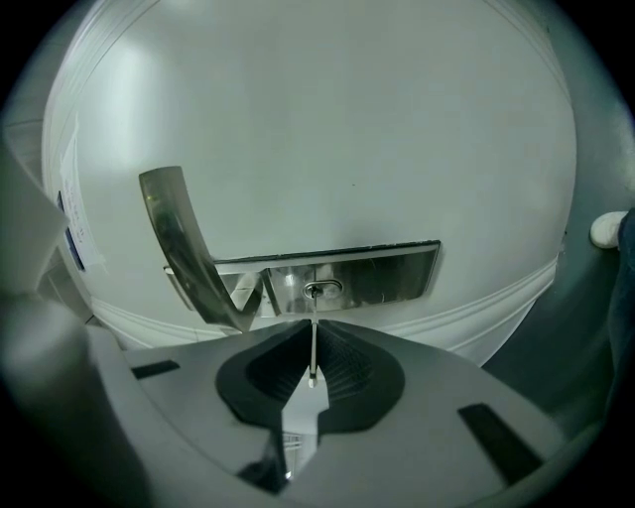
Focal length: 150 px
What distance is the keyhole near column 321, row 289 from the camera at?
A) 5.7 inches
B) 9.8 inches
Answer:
A)
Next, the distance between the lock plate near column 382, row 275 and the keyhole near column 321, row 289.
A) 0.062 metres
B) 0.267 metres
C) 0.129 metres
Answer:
A)
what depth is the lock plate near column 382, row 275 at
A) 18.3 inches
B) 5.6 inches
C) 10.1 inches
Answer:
B)
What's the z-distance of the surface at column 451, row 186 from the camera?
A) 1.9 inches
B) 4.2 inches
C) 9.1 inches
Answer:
B)
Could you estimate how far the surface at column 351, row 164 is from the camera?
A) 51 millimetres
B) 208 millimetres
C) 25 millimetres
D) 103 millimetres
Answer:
D)
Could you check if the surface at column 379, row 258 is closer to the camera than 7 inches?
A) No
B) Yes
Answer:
B)
